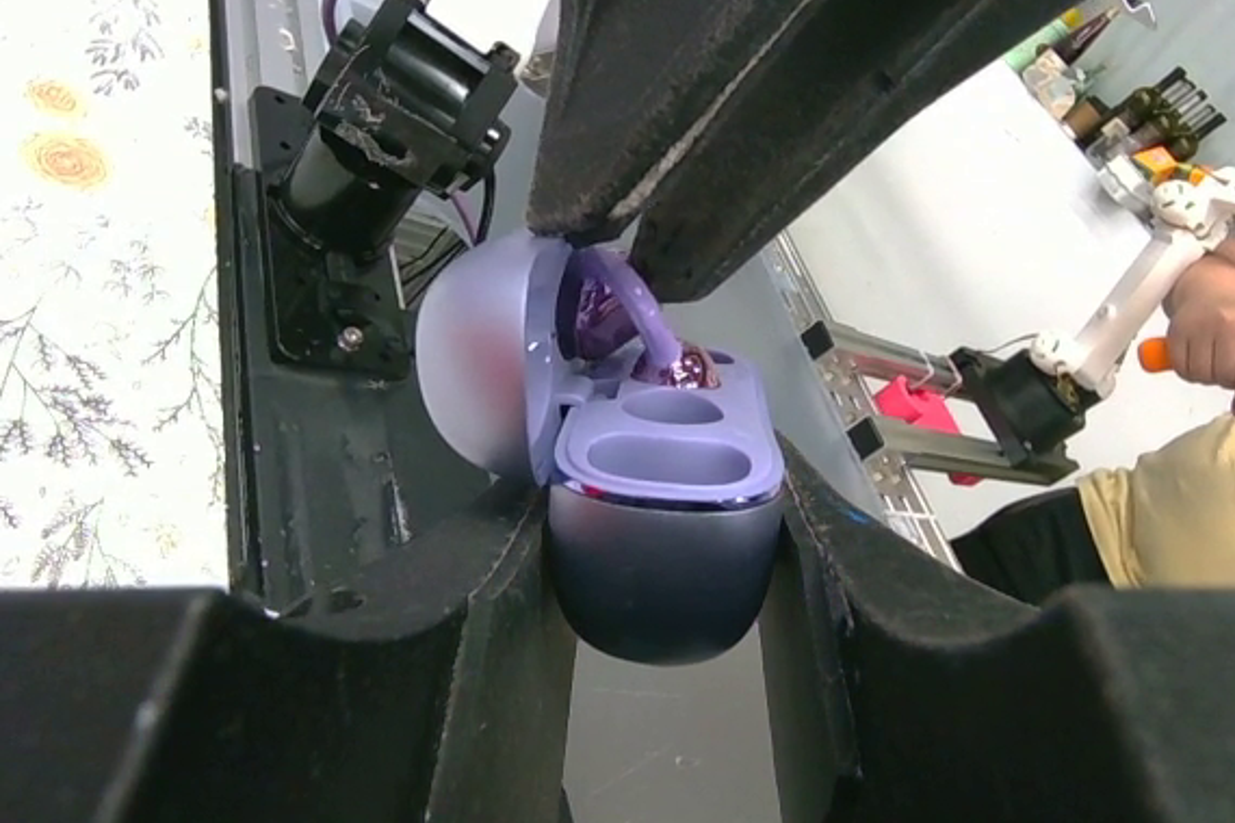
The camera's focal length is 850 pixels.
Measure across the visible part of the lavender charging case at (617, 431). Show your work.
Real size ≈ 5.5 cm
Endpoints: (489, 242), (750, 625)
Apparent size = sqrt((750 - 489)^2 + (625 - 242)^2) = 463 px
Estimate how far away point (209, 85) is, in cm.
48.0
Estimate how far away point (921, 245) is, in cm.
238.3
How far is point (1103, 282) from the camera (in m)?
2.049
